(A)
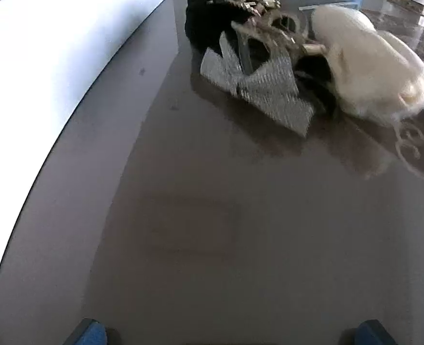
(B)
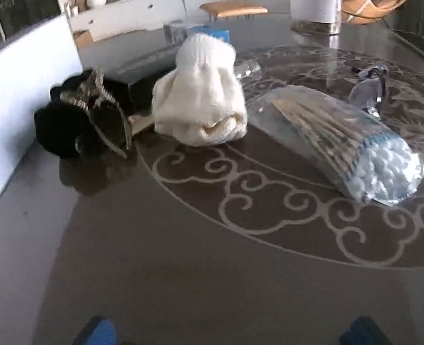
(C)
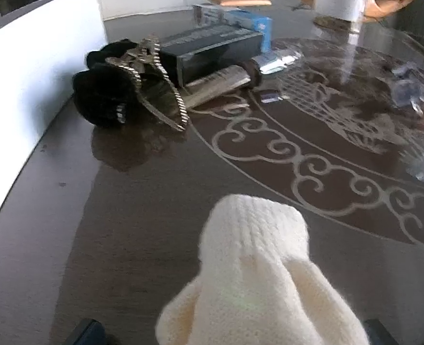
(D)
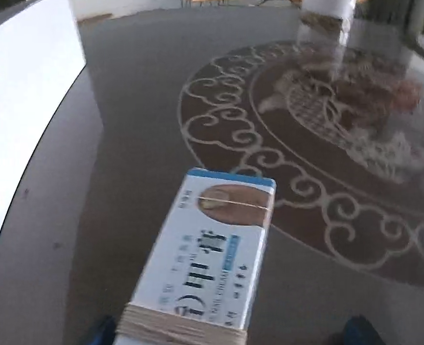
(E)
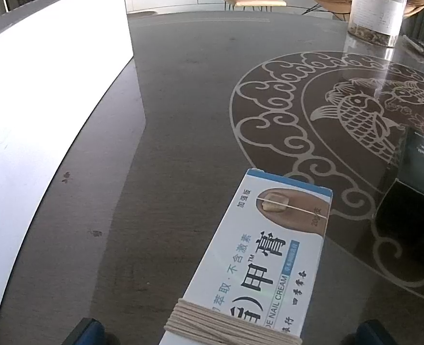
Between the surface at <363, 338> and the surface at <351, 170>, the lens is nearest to the surface at <363, 338>.
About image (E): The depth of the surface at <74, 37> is nineteen centimetres.
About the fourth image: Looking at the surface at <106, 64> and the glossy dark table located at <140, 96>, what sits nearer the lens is the glossy dark table located at <140, 96>.
